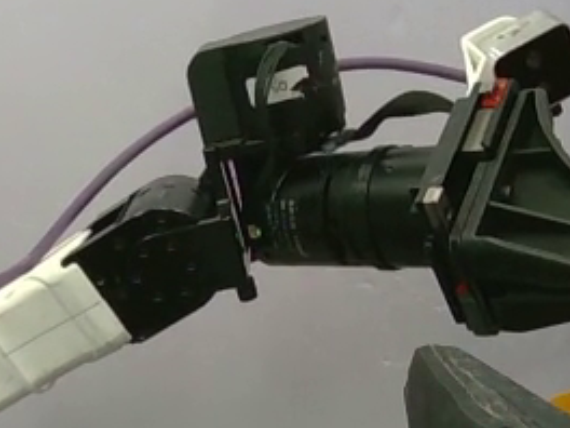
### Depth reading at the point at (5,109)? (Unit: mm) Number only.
728

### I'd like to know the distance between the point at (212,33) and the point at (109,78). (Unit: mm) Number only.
99

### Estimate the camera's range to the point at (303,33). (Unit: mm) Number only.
389

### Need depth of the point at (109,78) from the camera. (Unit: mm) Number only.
740

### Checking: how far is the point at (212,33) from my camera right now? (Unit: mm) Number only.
748

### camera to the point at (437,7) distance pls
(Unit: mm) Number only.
780

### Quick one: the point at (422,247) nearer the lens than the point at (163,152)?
Yes.

